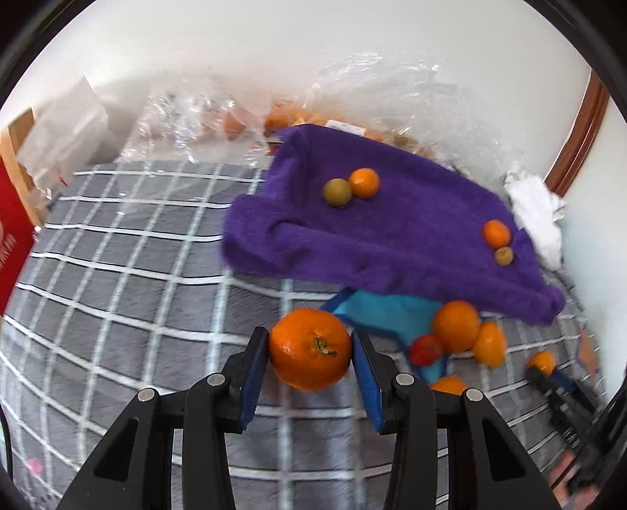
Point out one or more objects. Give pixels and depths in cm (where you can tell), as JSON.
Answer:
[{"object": "big orange mandarin", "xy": [309, 348], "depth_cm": 9.9}, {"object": "red box", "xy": [12, 251]}]

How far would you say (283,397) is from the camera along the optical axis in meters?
0.122

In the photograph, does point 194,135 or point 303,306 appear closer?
point 303,306

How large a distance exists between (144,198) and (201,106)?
136 millimetres

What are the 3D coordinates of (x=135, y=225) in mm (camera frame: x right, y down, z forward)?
(-156, -42, 171)

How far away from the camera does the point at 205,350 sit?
0.418ft

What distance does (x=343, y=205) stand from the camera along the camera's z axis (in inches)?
8.61

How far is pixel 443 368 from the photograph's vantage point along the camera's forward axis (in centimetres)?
15.2

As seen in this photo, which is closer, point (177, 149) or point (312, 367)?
point (312, 367)

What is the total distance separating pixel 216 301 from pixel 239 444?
0.290 ft

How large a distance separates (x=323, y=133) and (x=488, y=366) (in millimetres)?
312

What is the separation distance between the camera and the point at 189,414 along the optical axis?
0.055 meters

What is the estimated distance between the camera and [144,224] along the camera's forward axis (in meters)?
0.174

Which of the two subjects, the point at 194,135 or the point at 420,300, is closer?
the point at 420,300

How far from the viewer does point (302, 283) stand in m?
0.172

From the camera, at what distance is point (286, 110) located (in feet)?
1.004

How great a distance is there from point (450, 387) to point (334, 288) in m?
0.107

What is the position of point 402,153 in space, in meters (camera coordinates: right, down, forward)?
(0.125, -0.161, 0.280)
